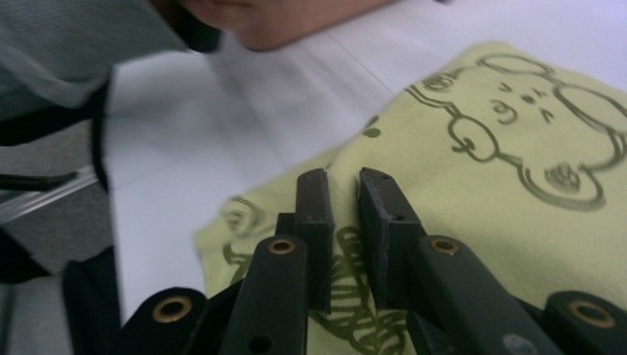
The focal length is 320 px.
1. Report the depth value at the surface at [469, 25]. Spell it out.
twenty-six centimetres
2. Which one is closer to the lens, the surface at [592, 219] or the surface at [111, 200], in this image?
the surface at [592, 219]
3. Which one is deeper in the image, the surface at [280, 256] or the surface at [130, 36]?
the surface at [130, 36]
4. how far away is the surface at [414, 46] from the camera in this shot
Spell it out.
twenty-five centimetres
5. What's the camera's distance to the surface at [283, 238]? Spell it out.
seven centimetres
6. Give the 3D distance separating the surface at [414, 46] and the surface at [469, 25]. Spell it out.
five centimetres
